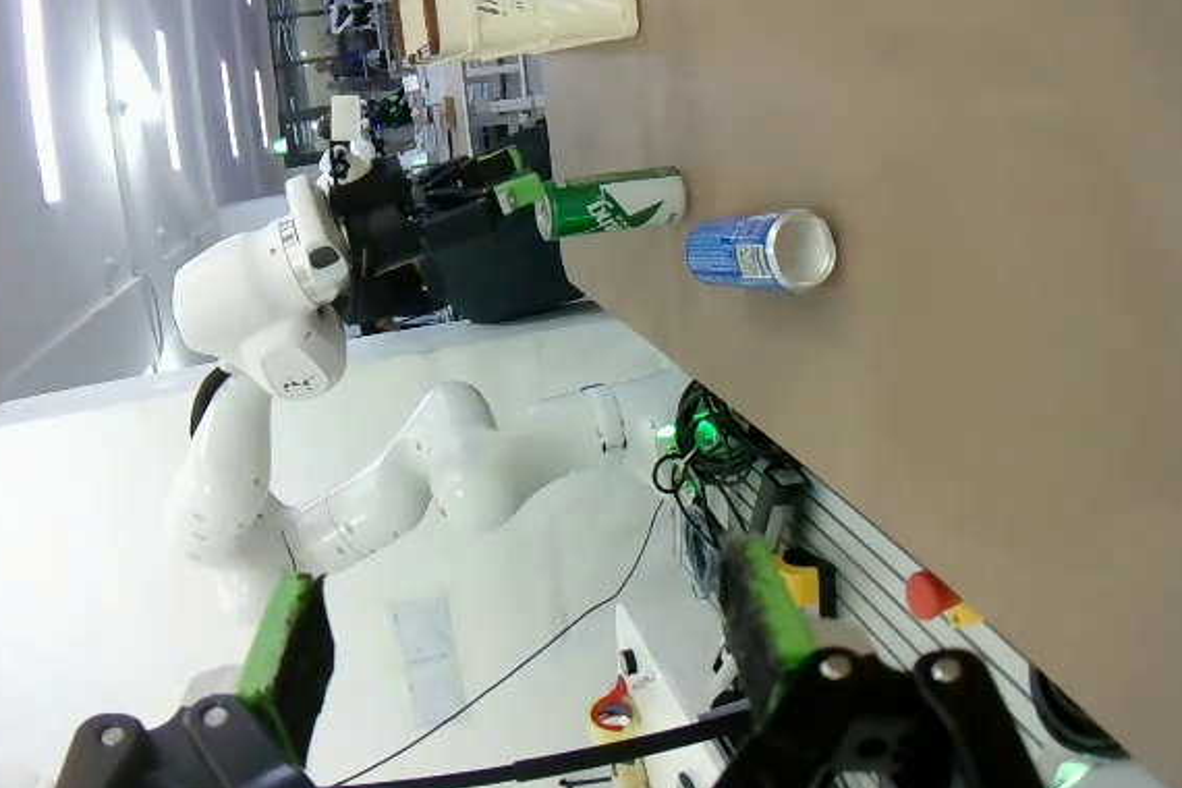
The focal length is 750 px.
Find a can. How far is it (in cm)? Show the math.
Position in the image: (784, 249)
Edges: (761, 216), (761, 289)
Size in pixels = 289 - 216 = 73 px
True size ≈ 4.7 cm
Distance = focal length × true size / size in pixels = 750 × 4.7 / 73 = 48.3 cm
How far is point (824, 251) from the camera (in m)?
0.453
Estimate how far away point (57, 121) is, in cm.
273.2
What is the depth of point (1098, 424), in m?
0.266
